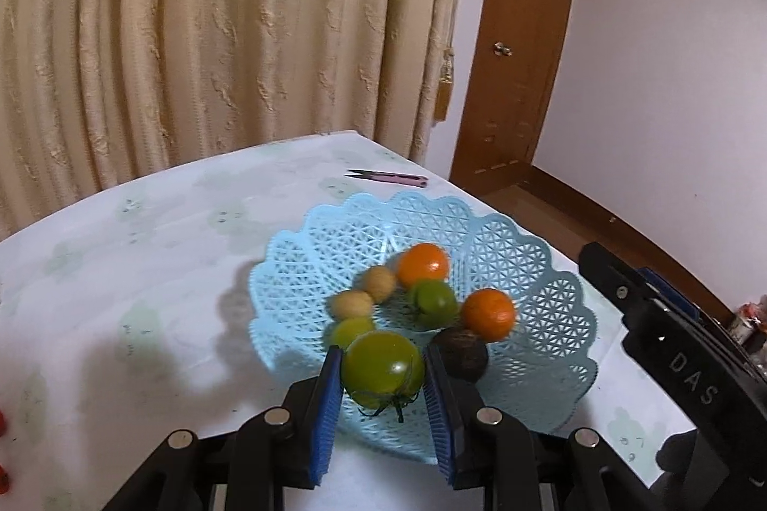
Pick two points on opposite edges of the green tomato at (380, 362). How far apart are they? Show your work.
Real span ≈ 2.7 cm
Endpoints: (376, 330), (387, 406)
Apparent span = √((387 − 376)² + (406 − 330)²) = 77 px
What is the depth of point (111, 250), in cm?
25.5
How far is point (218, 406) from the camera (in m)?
0.17
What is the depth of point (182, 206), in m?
0.32
